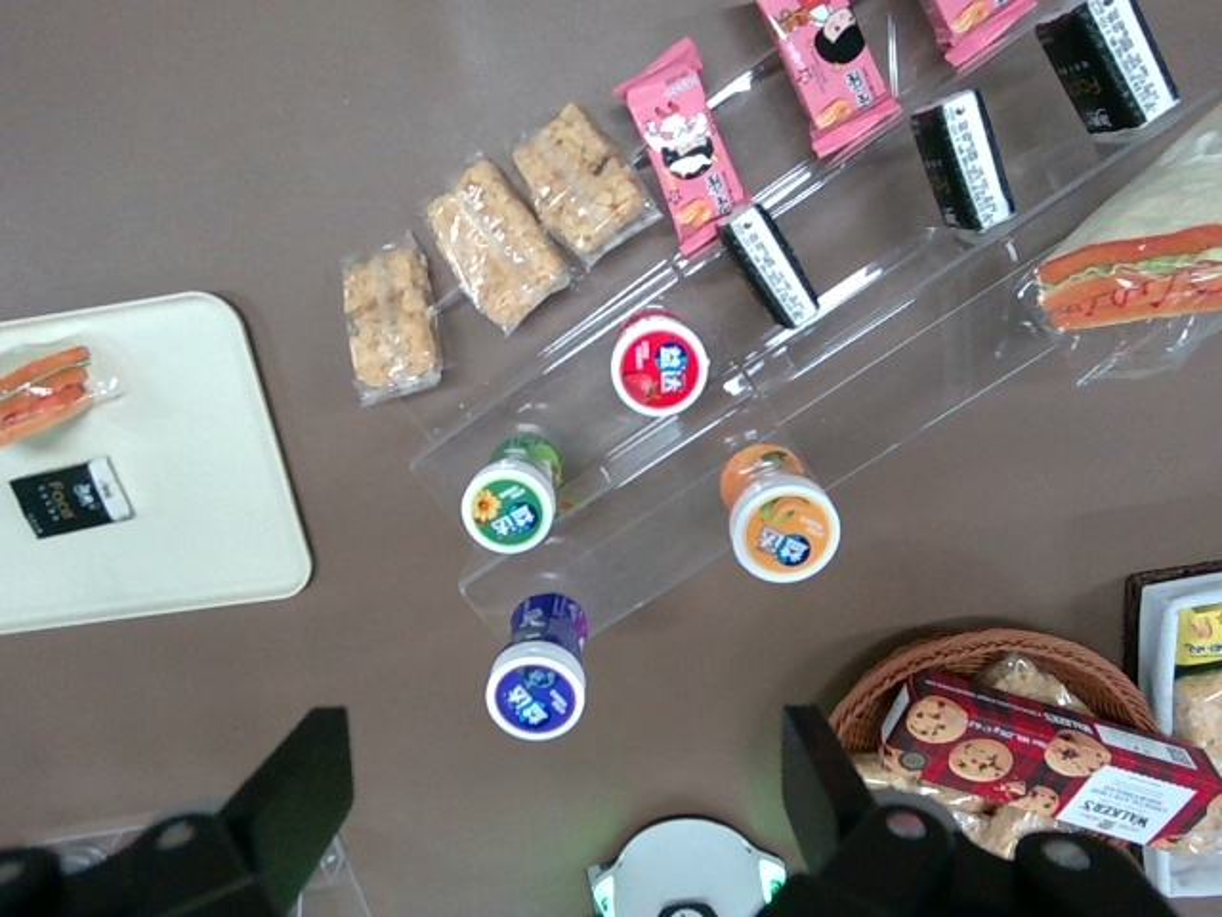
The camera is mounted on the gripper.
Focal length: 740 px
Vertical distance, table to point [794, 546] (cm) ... 23.1
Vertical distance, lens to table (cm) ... 58.2
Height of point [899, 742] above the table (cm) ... 7.5
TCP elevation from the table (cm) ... 45.0
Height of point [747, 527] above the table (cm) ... 23.1
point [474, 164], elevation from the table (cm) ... 2.2
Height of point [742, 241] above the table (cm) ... 14.3
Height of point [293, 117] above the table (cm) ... 0.0
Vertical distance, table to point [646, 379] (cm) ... 16.9
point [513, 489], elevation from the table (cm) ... 16.9
